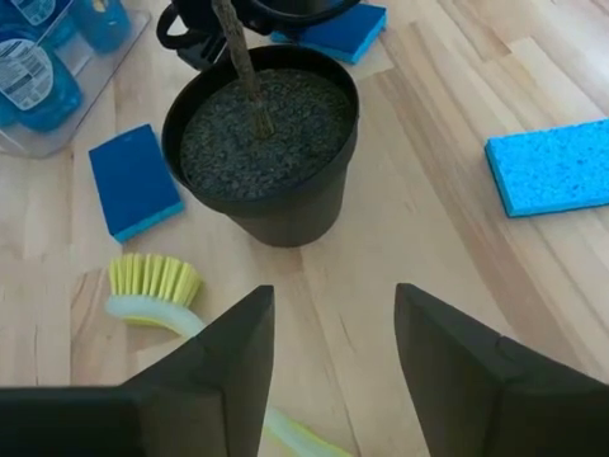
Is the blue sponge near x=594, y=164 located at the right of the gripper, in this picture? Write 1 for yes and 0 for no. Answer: 1
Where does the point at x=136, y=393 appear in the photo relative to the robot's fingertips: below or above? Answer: below
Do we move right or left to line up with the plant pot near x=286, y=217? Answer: left
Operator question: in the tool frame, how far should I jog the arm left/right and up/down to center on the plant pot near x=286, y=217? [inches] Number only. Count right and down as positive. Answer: -0.7, 0.9
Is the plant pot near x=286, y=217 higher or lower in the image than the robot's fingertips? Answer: higher
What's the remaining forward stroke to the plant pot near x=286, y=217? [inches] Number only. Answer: 5.5
